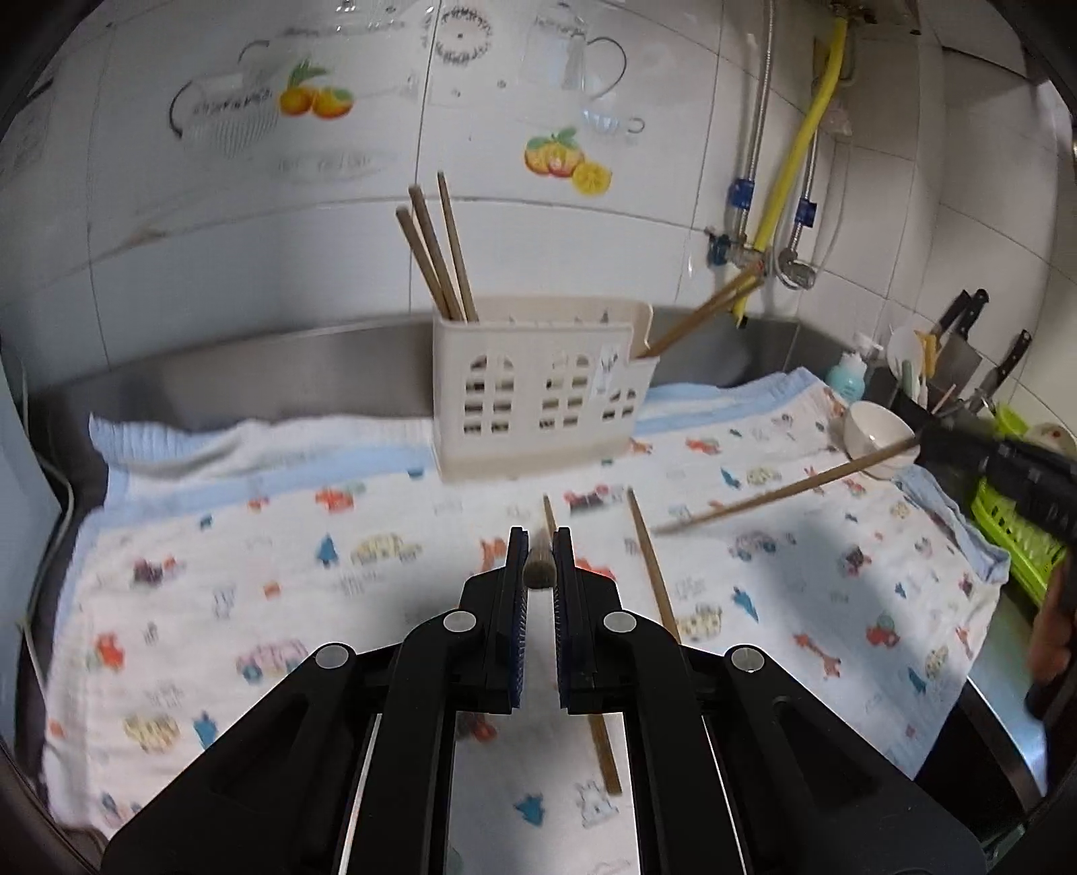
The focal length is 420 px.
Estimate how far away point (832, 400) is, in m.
0.50
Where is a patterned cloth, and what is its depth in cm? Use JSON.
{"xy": [301, 581], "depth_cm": 23.8}
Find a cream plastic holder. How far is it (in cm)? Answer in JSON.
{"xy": [540, 384], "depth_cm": 31.8}
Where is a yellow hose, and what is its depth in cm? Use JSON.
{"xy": [775, 198], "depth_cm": 43.0}
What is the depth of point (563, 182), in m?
0.35
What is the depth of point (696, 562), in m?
0.30
